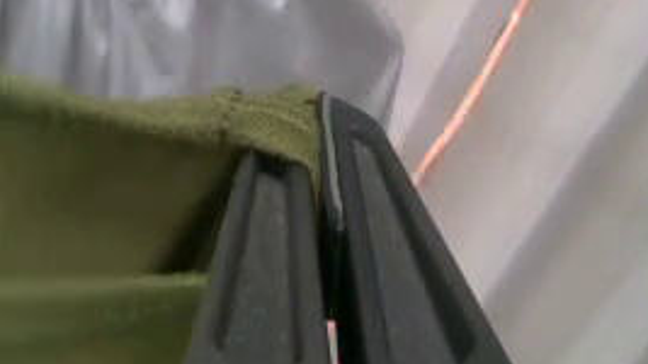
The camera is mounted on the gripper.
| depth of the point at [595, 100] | 967 mm. |
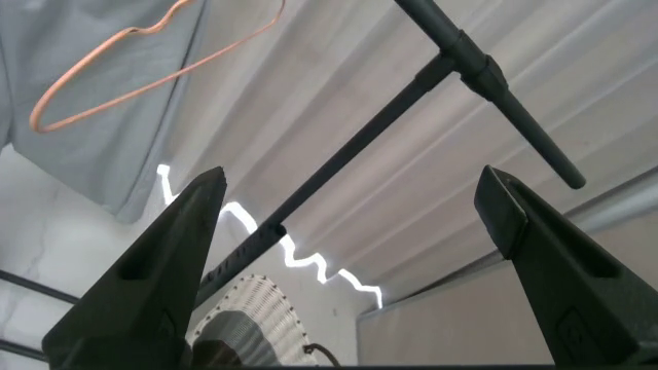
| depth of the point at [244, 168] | 1215 mm. |
